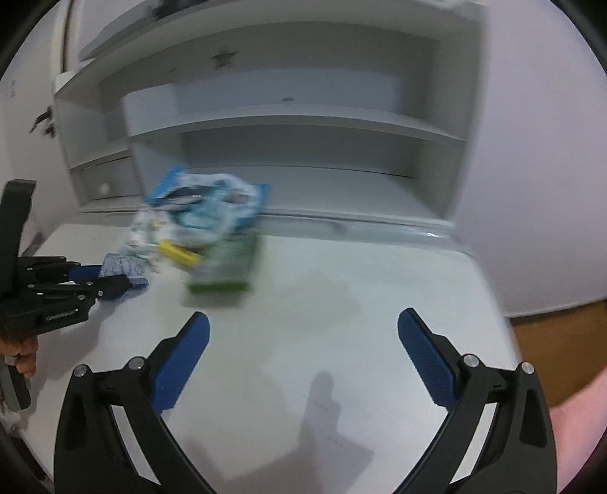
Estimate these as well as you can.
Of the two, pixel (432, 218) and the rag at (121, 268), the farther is pixel (432, 218).
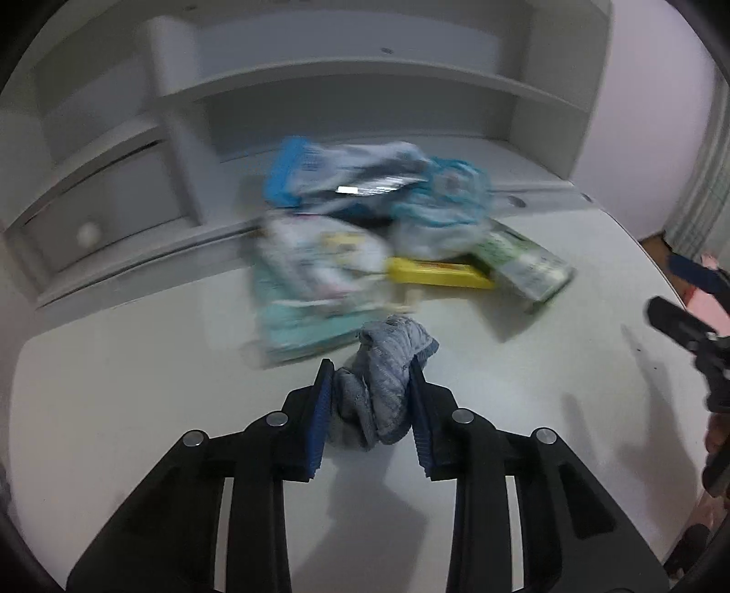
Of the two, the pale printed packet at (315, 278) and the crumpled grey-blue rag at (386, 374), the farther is the pale printed packet.
